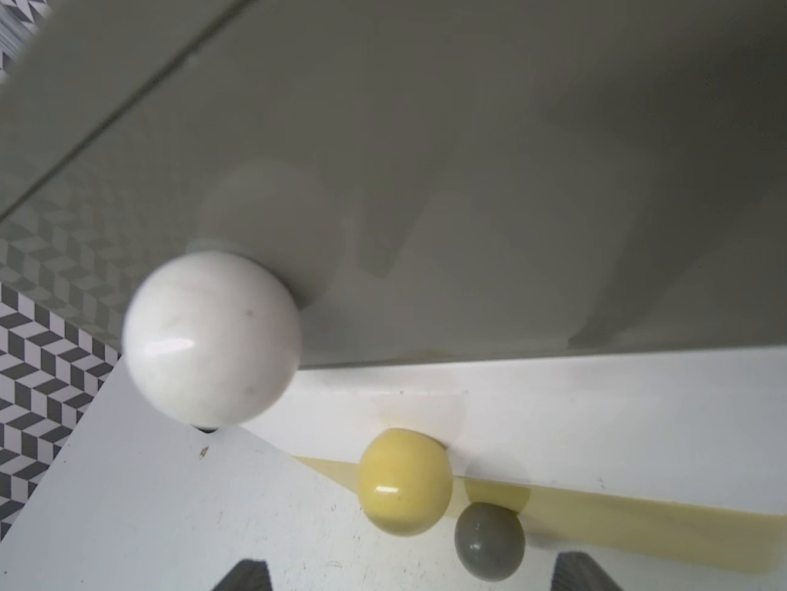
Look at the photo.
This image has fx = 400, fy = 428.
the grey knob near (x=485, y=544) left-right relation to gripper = right
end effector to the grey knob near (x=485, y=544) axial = 4.0 cm
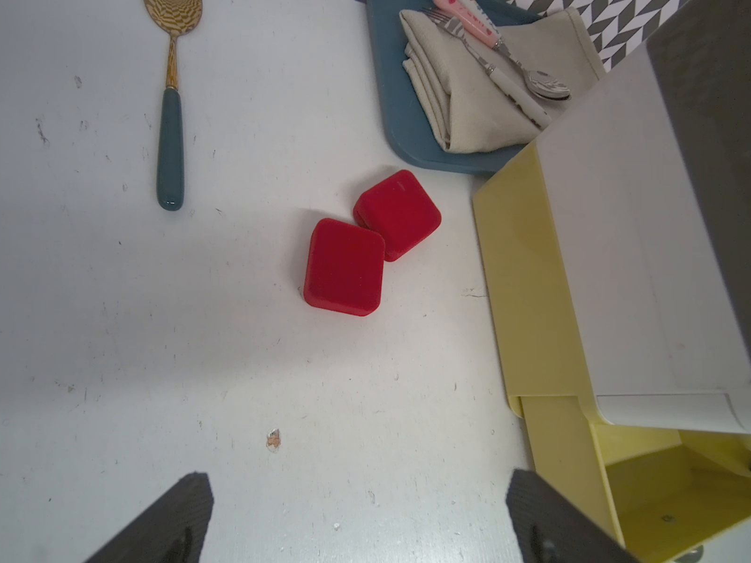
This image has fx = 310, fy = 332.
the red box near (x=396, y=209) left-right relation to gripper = right
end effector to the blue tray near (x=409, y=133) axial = 27.3 cm
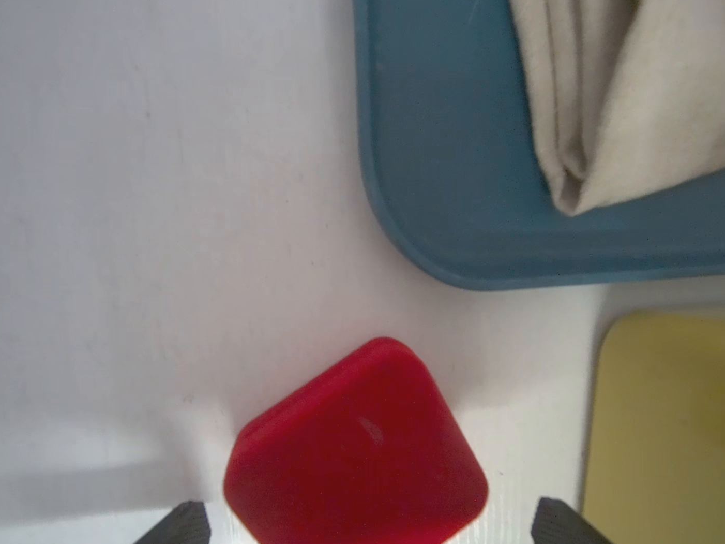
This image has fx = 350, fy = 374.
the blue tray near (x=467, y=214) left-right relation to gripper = right
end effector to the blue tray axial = 4.2 cm
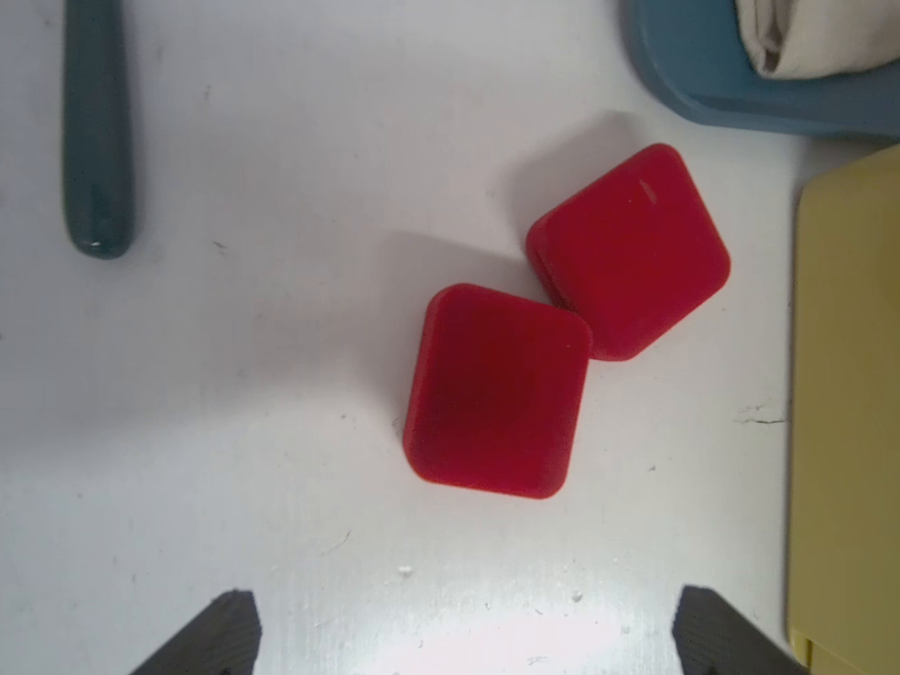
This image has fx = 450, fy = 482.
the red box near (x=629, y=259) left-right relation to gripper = right
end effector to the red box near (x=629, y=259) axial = 9.5 cm
